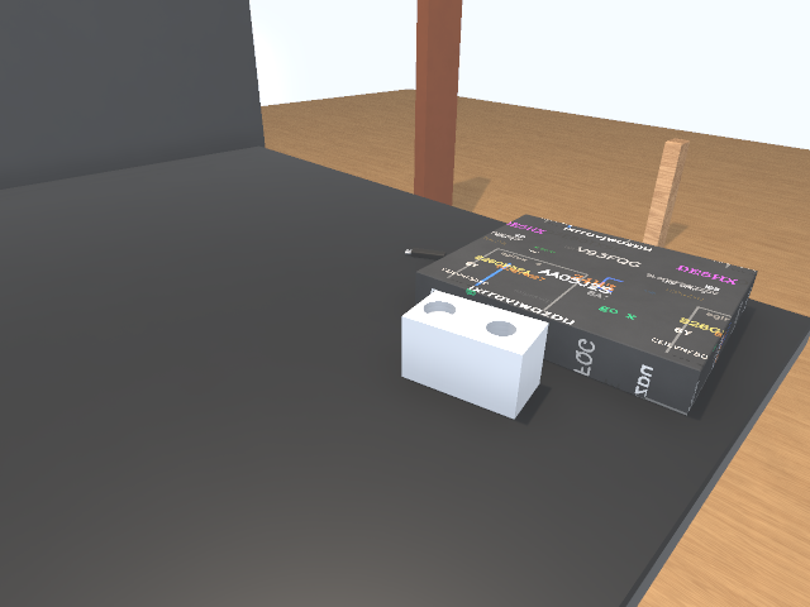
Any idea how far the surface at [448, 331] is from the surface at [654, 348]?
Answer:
14 cm.
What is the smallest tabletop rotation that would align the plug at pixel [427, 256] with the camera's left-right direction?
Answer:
16°.
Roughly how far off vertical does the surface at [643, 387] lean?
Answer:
0°.
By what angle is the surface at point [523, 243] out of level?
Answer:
0°.
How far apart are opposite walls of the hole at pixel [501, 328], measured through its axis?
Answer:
2 cm.
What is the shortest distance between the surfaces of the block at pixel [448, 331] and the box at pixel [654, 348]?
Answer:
3 cm.
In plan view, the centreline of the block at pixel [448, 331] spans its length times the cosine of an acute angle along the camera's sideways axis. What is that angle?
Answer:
33°.
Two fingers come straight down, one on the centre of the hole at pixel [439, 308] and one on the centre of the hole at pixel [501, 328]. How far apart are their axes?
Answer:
5 cm.
